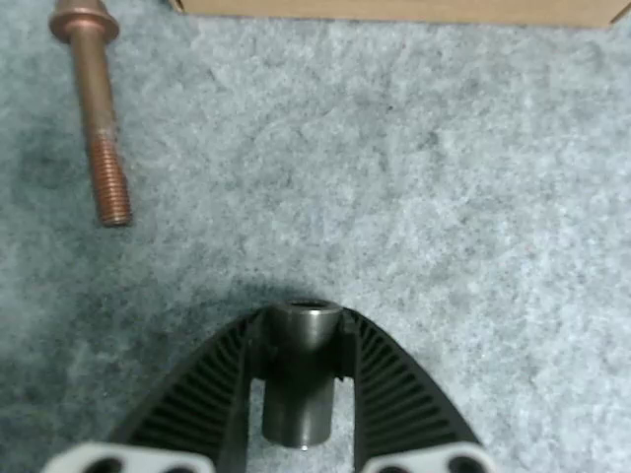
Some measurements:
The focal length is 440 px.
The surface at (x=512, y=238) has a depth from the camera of 13.7 centimetres.
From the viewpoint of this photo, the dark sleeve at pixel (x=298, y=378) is 11.0 centimetres away.
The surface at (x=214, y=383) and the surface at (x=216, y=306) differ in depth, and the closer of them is the surface at (x=214, y=383).
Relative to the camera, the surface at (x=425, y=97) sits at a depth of 14.6 centimetres.
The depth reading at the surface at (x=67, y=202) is 14.0 centimetres.
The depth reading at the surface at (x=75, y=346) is 13.2 centimetres.
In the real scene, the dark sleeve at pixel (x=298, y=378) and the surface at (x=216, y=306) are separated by 3.8 centimetres, point to point.
